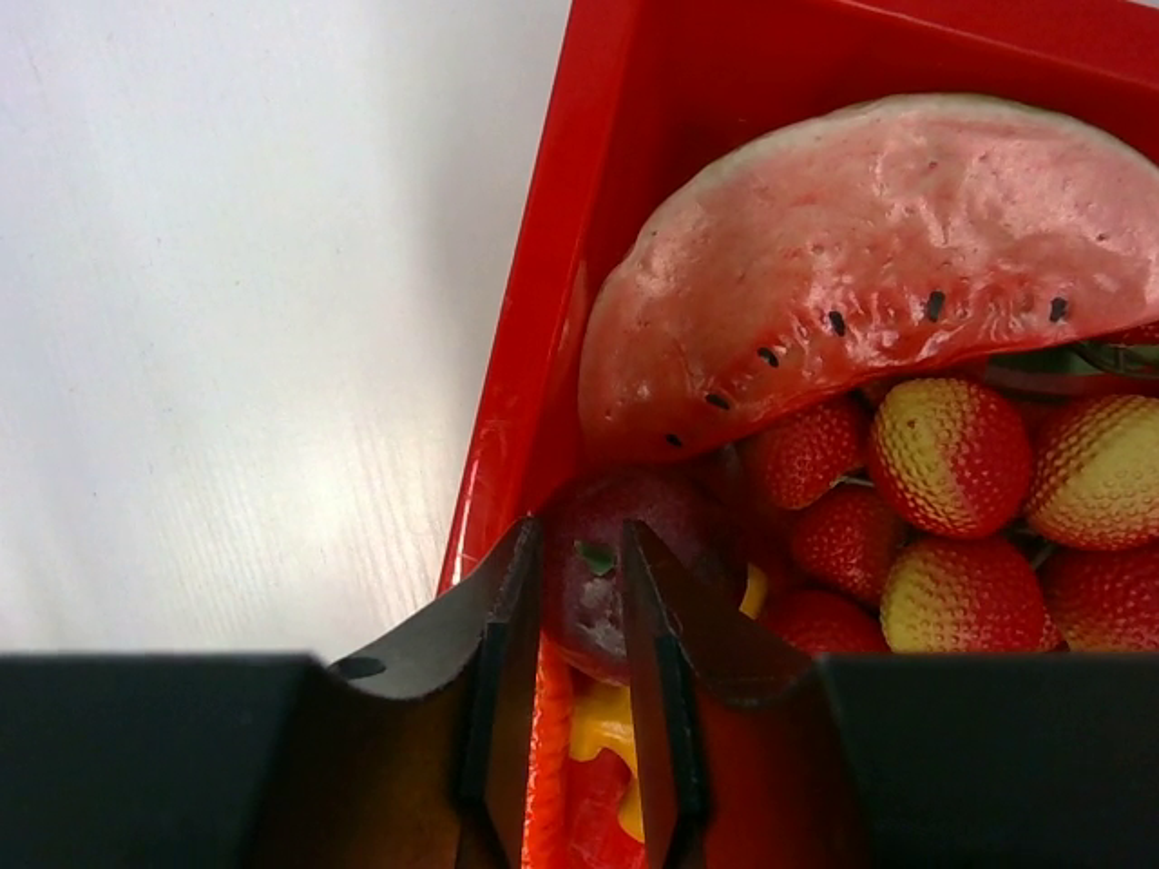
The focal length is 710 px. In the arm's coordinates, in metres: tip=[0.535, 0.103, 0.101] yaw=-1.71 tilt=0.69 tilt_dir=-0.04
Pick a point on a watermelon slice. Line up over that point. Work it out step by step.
Watermelon slice: pixel (870, 274)
Spot straight below the gripper: (583, 518)
Offset right in the picture ≈ 0.065 m
Offset up in the picture ≈ 0.054 m
Picture right, in the arm's axes = (cos(yaw), sin(yaw)) = (cos(-1.71), sin(-1.71)) = (-0.139, -0.990)
Picture up, in the arm's axes = (-sin(yaw), cos(yaw)) = (0.990, -0.139)
Move = offset right * picture right + offset up * picture up = 0.065 * (-0.139, -0.990) + 0.054 * (0.990, -0.139) = (0.044, -0.072) m
New position = tip + move = (0.535, 0.103) + (0.044, -0.072) = (0.579, 0.031) m
Distance to move = sqrt(0.044^2 + (-0.072)^2) = 0.084 m
Lined up before moving (within 0.02 m)? 0.084 >= 0.02, so no
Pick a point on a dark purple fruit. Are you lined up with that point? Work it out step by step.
Dark purple fruit: pixel (589, 596)
Spot straight below the gripper: (583, 518)
Offset right in the picture ≈ 0.002 m
Offset up in the picture ≈ -0.017 m
Picture right, in the arm's axes = (cos(yaw), sin(yaw)) = (cos(-1.71), sin(-1.71)) = (-0.139, -0.990)
Picture up, in the arm's axes = (-sin(yaw), cos(yaw)) = (0.990, -0.139)
Move = offset right * picture right + offset up * picture up = 0.002 * (-0.139, -0.990) + (-0.017) * (0.990, -0.139) = (-0.017, 0.000) m
New position = tip + move = (0.535, 0.103) + (-0.017, 0.000) = (0.518, 0.103) m
Distance to move = sqrt((-0.017)^2 + 0.000^2) = 0.017 m
Lined up (within 0.02 m)? 0.017 < 0.02, so yes
